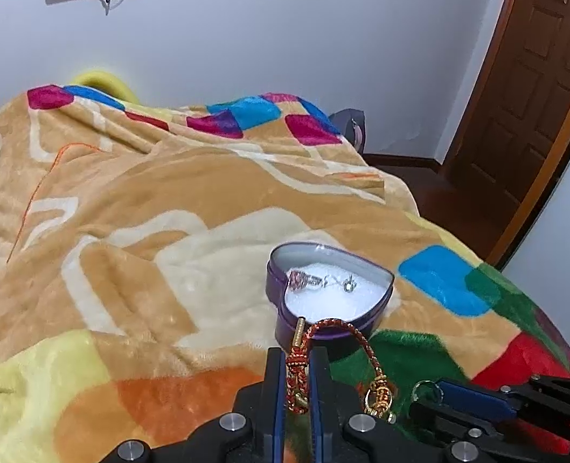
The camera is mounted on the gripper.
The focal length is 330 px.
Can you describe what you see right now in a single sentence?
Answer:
My dark gripper is over a bed with a colourful patterned cover, near a braided reddish and gold bracelet-like item and an open purple container with small jewellery-like pieces inside, with a brown door in the background.
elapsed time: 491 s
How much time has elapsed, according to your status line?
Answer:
The elapsed time is 491 s.
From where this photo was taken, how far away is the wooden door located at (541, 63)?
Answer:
126 cm
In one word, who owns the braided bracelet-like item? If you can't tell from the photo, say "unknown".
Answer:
Unknown
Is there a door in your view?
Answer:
Yes, there is a door in my view.
